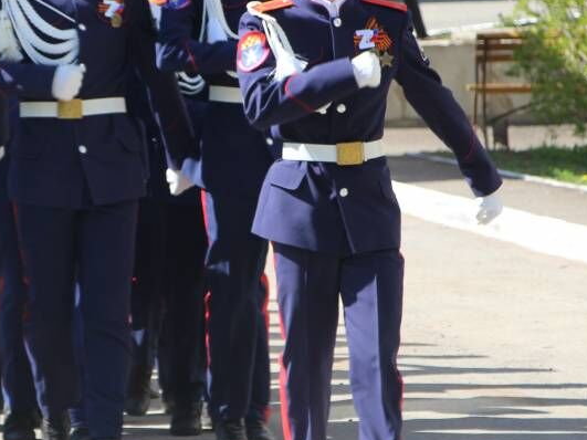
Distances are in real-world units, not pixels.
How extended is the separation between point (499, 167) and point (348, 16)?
654 inches

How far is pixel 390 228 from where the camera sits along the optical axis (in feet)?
39.5

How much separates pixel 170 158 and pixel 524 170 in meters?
14.2

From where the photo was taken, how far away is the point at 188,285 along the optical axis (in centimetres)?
1528

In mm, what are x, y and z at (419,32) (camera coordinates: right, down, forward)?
(1125, -1674, 36161)

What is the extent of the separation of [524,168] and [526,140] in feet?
11.5

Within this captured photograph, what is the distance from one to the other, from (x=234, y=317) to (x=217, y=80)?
0.84 meters

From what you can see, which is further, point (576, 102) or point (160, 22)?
point (576, 102)

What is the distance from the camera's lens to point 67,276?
14.1 m

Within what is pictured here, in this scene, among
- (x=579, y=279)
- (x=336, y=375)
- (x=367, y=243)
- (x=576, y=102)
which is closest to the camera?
(x=367, y=243)

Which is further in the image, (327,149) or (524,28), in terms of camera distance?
(524,28)

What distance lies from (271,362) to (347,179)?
6.31 m

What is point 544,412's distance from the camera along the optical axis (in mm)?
15526

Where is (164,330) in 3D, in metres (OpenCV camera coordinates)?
(-0.50, 0.42, 15.51)

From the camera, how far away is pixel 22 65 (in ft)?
45.3

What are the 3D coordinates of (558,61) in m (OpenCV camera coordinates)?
(1.84, -1.10, 28.11)

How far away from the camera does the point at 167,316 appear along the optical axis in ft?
50.5

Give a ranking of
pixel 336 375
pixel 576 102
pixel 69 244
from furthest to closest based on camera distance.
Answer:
pixel 576 102, pixel 336 375, pixel 69 244

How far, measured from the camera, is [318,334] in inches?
481

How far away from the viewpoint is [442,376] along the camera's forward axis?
1716 centimetres

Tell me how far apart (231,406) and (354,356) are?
8.30 feet

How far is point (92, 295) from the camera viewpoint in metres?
13.9

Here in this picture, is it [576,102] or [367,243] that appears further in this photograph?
[576,102]
